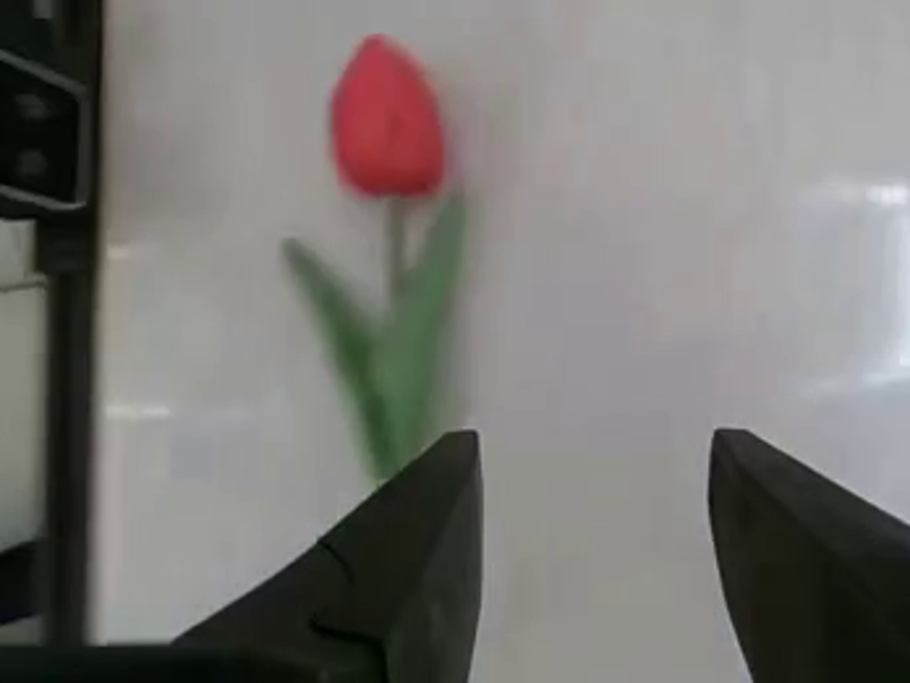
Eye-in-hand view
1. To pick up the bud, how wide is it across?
3.3 cm.
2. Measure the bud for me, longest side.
4.7 cm.
